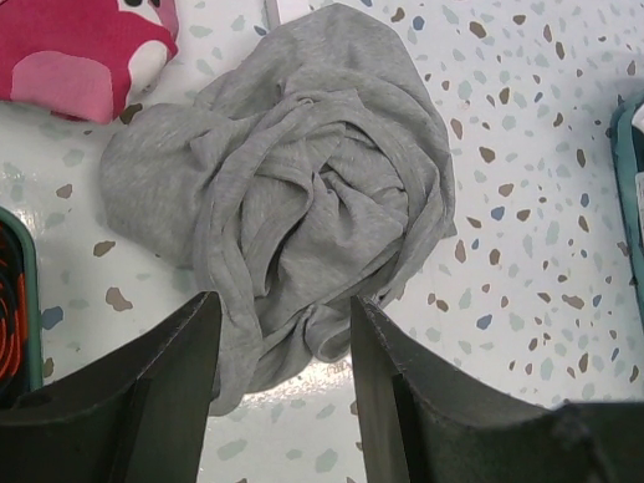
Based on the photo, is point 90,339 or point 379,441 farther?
point 90,339

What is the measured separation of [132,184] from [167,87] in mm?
90

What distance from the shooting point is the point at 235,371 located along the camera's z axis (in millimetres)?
305

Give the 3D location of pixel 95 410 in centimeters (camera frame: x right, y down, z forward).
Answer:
(-3.0, 2.2, 6.4)

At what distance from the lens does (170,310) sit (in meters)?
0.334

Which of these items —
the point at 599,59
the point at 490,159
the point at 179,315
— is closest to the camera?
the point at 179,315

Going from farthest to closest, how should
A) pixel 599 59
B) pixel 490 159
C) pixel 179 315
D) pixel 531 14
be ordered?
pixel 599 59 → pixel 531 14 → pixel 490 159 → pixel 179 315

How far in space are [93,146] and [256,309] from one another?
0.522ft

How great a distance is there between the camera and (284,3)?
370 mm

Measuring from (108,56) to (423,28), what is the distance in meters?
0.291

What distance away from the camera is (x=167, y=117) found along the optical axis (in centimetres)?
30.2

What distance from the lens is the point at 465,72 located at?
1.515 feet

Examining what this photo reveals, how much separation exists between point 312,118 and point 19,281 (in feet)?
0.629

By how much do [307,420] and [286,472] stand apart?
3.9 cm

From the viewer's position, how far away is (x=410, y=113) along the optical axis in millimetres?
373

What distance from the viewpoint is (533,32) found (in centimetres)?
50.6

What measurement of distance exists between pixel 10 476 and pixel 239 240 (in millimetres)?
266

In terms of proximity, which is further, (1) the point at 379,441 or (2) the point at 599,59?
(2) the point at 599,59

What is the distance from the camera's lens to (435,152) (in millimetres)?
386

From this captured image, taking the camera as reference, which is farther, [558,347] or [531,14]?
[531,14]

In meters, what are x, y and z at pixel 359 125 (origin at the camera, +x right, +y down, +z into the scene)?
(0.027, -0.084, 0.346)

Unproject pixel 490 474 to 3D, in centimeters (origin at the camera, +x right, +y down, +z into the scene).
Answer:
(1.6, 2.2, 4.7)

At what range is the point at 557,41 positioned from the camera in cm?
51.9
